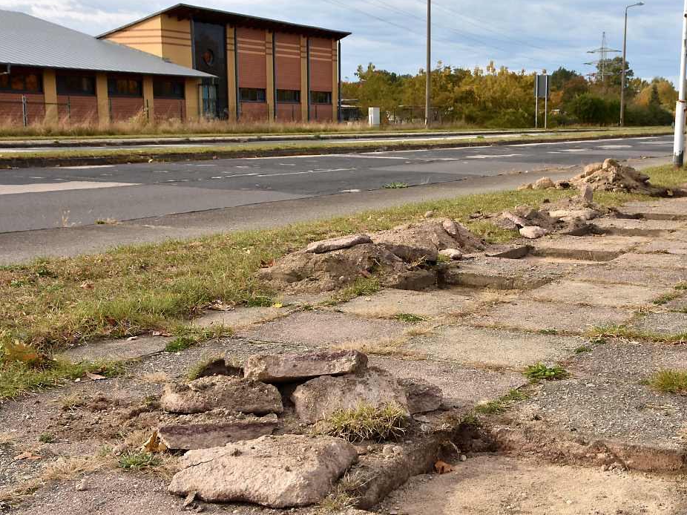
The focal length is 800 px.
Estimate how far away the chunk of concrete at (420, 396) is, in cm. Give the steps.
Opposite edges: (397, 379), (441, 403)
True size ≈ 22.0 cm
Size in pixels = √((441 − 397)² + (403 − 379)²) = 50 px
Distance = focal length × true size ÷ size in pixels = 800 × 22.0 ÷ 50 = 352.0 cm
